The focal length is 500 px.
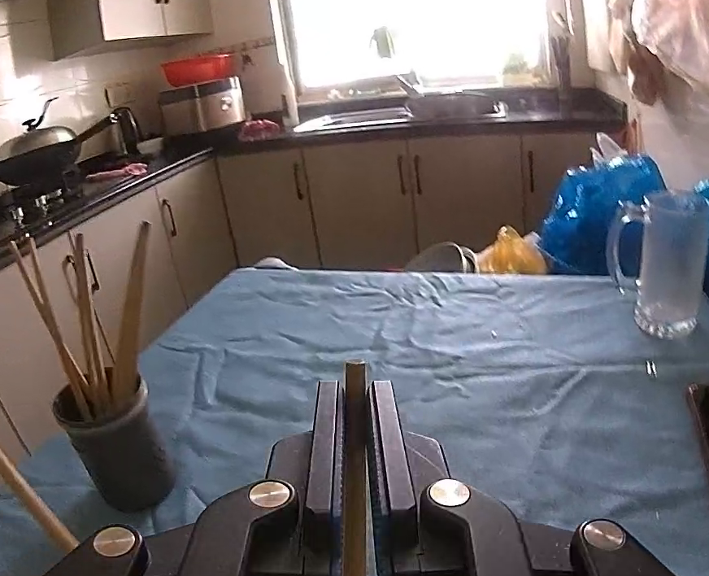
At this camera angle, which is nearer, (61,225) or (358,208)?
(61,225)

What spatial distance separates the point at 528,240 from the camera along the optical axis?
105.2 centimetres

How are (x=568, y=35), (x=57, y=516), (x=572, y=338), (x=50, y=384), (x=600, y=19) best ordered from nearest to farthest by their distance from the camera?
(x=57, y=516) < (x=572, y=338) < (x=50, y=384) < (x=600, y=19) < (x=568, y=35)

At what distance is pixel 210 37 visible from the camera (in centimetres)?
212.1

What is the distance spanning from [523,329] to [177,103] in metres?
1.603

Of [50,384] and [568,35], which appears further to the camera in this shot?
[568,35]

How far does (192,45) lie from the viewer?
7.092 ft

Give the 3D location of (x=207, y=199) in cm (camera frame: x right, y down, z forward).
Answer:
(-53.8, -32.1, 175.8)

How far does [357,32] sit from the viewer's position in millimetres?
2063

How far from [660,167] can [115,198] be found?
146.3cm

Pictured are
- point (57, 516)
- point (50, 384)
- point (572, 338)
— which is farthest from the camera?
point (50, 384)

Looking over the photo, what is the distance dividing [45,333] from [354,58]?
1753mm

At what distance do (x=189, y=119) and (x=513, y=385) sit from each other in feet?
5.290

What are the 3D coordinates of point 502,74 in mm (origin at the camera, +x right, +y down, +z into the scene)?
(632, -899, 1918)

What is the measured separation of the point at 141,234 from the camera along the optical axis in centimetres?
38.2

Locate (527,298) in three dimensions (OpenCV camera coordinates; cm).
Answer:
(22.3, 1.4, 61.9)

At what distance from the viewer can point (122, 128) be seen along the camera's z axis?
1812 mm

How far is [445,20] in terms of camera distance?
1.914 m

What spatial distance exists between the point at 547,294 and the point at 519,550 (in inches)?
23.64

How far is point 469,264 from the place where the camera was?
976mm

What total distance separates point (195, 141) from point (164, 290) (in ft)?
1.992

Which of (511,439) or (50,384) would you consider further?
(50,384)

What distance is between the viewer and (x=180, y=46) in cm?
218.1
